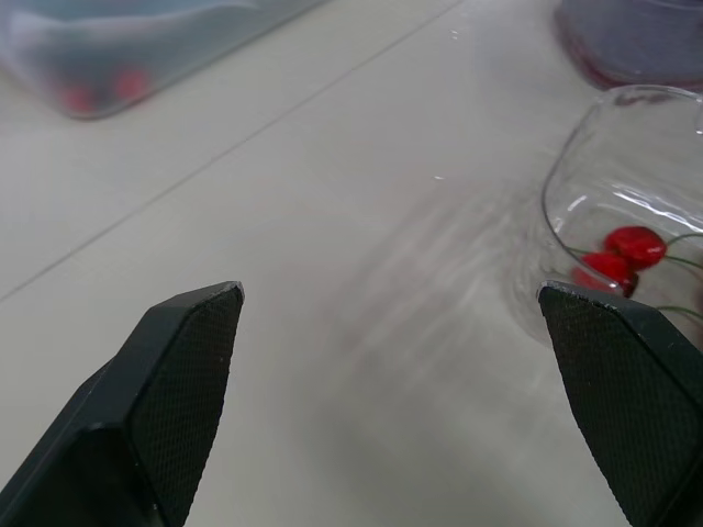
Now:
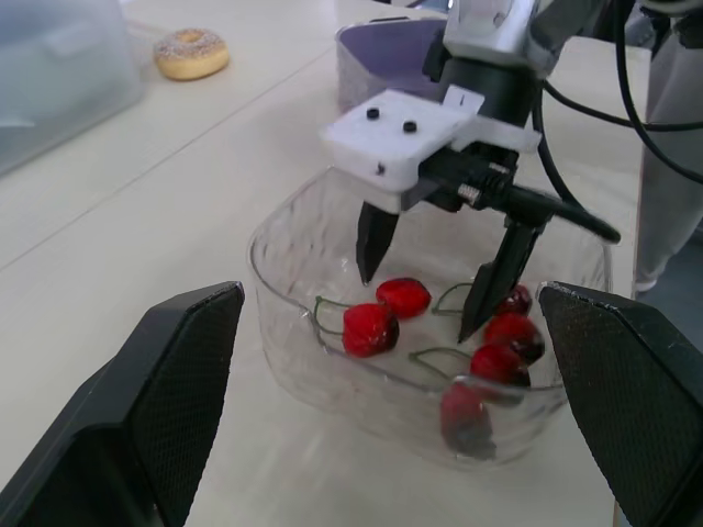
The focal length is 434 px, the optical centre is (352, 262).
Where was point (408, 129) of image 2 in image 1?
out of view
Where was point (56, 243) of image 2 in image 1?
[262, 123]
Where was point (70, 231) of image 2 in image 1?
[273, 113]
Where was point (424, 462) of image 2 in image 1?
hidden
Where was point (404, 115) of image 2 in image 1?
out of view
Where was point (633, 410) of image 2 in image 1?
on the gripper
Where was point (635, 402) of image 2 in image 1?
on the gripper
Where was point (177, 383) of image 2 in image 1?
on the gripper
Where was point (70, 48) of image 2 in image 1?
out of view
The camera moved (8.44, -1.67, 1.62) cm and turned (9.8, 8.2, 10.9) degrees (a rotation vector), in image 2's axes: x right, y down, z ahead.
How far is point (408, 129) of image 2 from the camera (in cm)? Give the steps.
Same point in image 1: out of view, so can't triangulate
Depth: about 16.1 cm
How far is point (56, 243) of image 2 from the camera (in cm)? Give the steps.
Same point in image 1: (262, 123)
Lens distortion: small
Corrected for the turn = (262, 123) rotated by (-9.8, -8.2, -10.9) degrees = (181, 222)
Disparity in x = 181 - 56 = 125 px
Pixels from centre = 181 - 352 = -171 px
Depth = (focal length * move right - pixels from centre * move ahead) / disparity = (434 * 8.44 - (-171) * 1.62) / 125 = (3662.96 - (-277.02)) / 125 = 3939.98 / 125 = 31.5 cm
